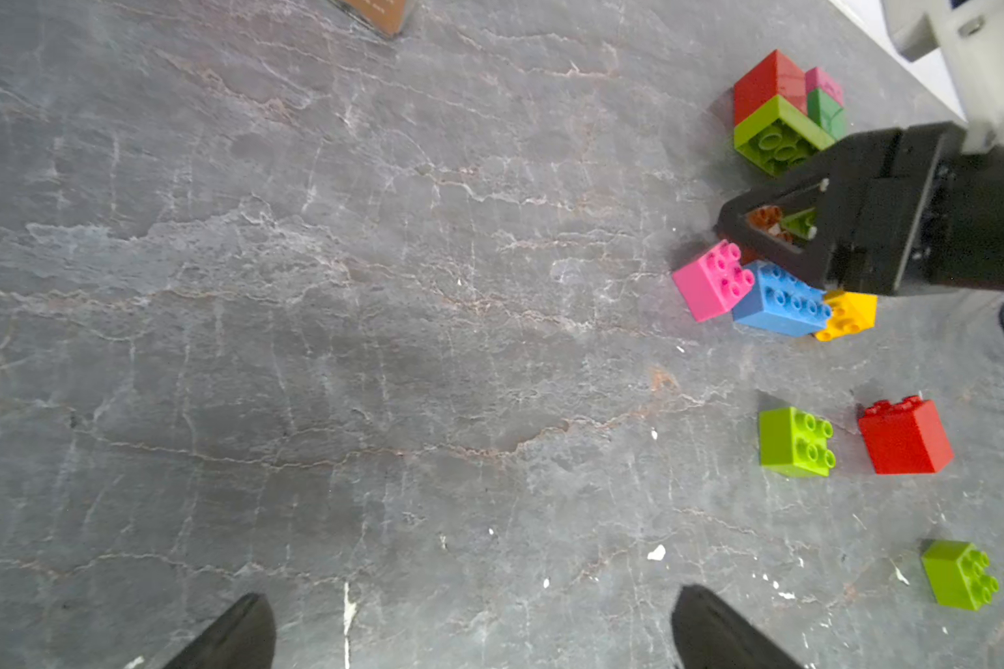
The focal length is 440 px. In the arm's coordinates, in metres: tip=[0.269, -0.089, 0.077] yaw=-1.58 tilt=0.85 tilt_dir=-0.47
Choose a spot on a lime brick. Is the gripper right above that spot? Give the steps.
Lime brick: at (952, 560)
Going straight down, the gripper lands at: (378, 572)
Offset right in the image ≈ 0.386 m
Offset up in the image ≈ -0.016 m, ignoring height (the point only appears above the landing spot because of the viewpoint)
Image right, in the arm's axes = (cos(yaw), sin(yaw)) = (cos(-1.58), sin(-1.58)) = (-0.009, -1.000)
Image up, in the arm's axes = (-sin(yaw), cos(yaw)) = (1.000, -0.009)
Move = offset right × image right + offset up × image up = 0.386 × (-0.009, -1.000) + (-0.016) × (1.000, -0.009) = (-0.019, -0.386) m
Goal = tip + move = (0.269, -0.089) + (-0.019, -0.386) = (0.250, -0.475) m
Distance to move = √((-0.019)² + (-0.386)²) = 0.386 m
Lined up (within 0.02 m)? 0.386 ≥ 0.02, so no
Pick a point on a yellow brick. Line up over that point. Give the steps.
Yellow brick: at (853, 318)
Going straight down, the gripper lands at: (378, 572)
Offset right in the image ≈ 0.297 m
Offset up in the image ≈ 0.128 m
Image right, in the arm's axes = (cos(yaw), sin(yaw)) = (cos(-1.58), sin(-1.58)) = (-0.009, -1.000)
Image up, in the arm's axes = (-sin(yaw), cos(yaw)) = (1.000, -0.009)
Move = offset right × image right + offset up × image up = 0.297 × (-0.009, -1.000) + 0.128 × (1.000, -0.009) = (0.125, -0.298) m
Goal = tip + move = (0.269, -0.089) + (0.125, -0.298) = (0.394, -0.387) m
Distance to move = √(0.125² + (-0.298)²) = 0.323 m
Lined up before moving (within 0.02 m)? 0.323 ≥ 0.02, so no
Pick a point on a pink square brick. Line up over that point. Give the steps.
Pink square brick: at (714, 281)
Going straight down, the gripper lands at: (378, 572)
Offset right in the image ≈ 0.175 m
Offset up in the image ≈ 0.132 m
Image right, in the arm's axes = (cos(yaw), sin(yaw)) = (cos(-1.58), sin(-1.58)) = (-0.009, -1.000)
Image up, in the arm's axes = (-sin(yaw), cos(yaw)) = (1.000, -0.009)
Move = offset right × image right + offset up × image up = 0.175 × (-0.009, -1.000) + 0.132 × (1.000, -0.009) = (0.130, -0.176) m
Goal = tip + move = (0.269, -0.089) + (0.130, -0.176) = (0.399, -0.265) m
Distance to move = √(0.130² + (-0.176)²) = 0.219 m
Lined up before moving (within 0.02 m)? 0.219 ≥ 0.02, so no
